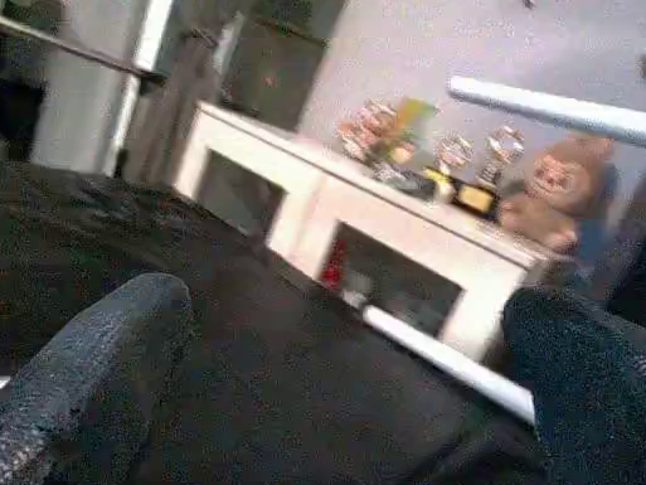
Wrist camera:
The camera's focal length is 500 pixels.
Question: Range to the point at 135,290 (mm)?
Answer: 83

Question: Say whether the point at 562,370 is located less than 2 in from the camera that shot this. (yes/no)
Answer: No.

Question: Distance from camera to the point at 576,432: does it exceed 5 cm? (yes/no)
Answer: Yes.

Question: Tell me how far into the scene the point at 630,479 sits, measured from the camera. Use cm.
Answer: 6.5

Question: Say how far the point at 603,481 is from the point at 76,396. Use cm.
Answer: 7.2

